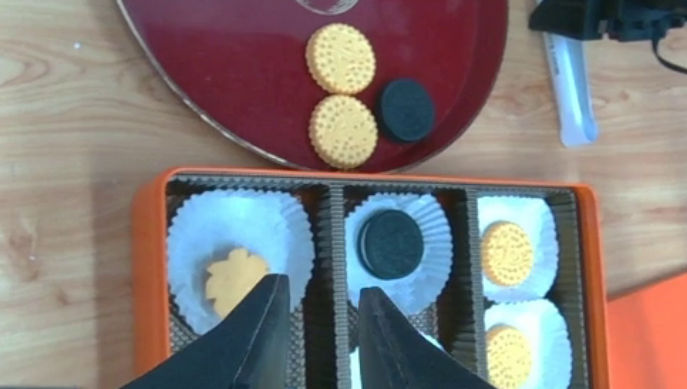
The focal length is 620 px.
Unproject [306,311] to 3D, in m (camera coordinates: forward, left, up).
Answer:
(0.372, 0.023, -0.071)

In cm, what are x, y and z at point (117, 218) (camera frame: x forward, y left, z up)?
(33.8, 12.6, -1.4)

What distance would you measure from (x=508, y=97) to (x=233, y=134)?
0.253 metres

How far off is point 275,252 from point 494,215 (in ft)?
0.600

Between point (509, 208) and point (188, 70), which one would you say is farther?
point (509, 208)

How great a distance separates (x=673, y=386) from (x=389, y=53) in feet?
1.337

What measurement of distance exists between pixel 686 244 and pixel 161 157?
1.667 feet

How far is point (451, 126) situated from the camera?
1.471 feet

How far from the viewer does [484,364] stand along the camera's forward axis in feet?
1.319

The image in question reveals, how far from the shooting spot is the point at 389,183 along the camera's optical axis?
0.378 meters

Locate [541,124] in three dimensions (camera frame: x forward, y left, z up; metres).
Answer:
(0.520, -0.165, 0.058)

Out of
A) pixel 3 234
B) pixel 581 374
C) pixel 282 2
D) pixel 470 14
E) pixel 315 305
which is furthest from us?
pixel 470 14

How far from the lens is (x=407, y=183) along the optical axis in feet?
1.258

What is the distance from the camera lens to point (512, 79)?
1.672 feet

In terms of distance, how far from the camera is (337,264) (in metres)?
0.353

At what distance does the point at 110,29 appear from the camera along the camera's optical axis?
1.148ft

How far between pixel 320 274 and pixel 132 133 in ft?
0.445

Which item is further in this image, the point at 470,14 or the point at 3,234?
the point at 470,14

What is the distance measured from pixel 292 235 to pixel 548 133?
266 mm

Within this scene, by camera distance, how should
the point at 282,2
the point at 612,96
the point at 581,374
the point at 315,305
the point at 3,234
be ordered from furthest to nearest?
the point at 612,96 > the point at 581,374 > the point at 282,2 > the point at 315,305 > the point at 3,234

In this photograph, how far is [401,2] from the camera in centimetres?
45.5

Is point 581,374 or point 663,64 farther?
point 663,64

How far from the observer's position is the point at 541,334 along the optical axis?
0.469 m
